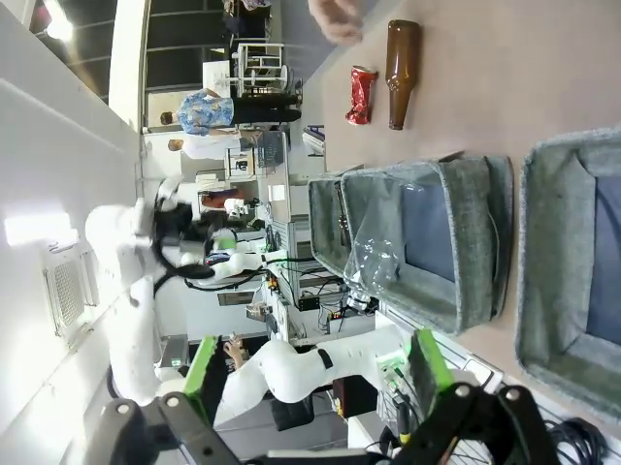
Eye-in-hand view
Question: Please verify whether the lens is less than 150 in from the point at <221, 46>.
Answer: no

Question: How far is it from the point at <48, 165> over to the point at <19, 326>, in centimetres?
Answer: 133.2 cm

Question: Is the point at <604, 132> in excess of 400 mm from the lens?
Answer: no

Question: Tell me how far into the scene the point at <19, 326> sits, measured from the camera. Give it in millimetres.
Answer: 1644 mm

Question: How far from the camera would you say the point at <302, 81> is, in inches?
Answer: 154.7 in

